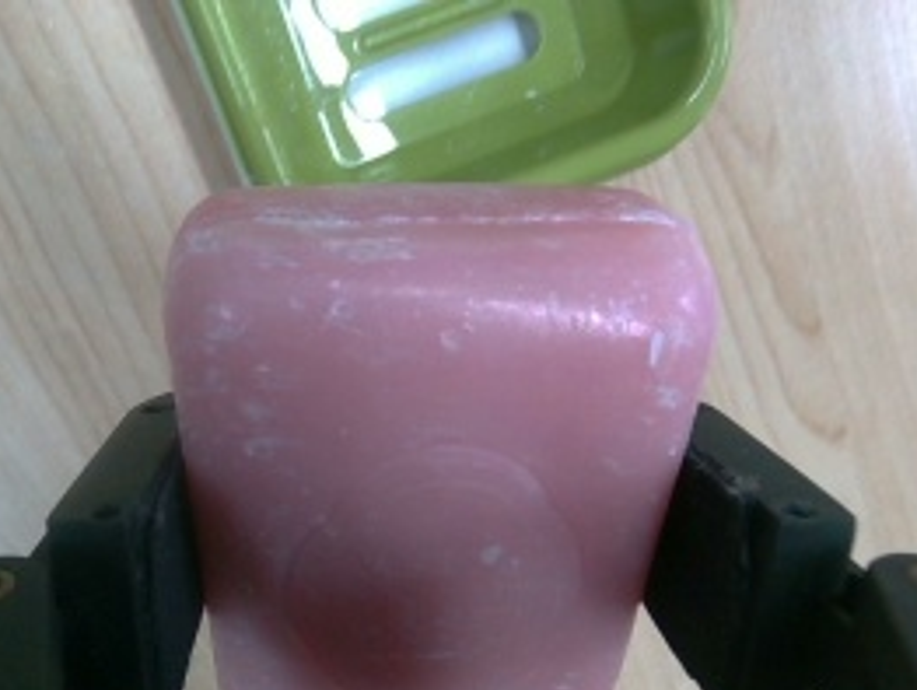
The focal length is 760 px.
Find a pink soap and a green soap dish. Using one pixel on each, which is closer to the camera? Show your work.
Pink soap: pixel (439, 341), depth ≈ 6.5 cm
Green soap dish: pixel (372, 89), depth ≈ 15.0 cm
Compare the depths: 6.5 < 15.0
Closer to the camera: pink soap
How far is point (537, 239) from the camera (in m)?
0.064
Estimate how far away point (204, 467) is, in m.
0.072
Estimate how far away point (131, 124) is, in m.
0.154
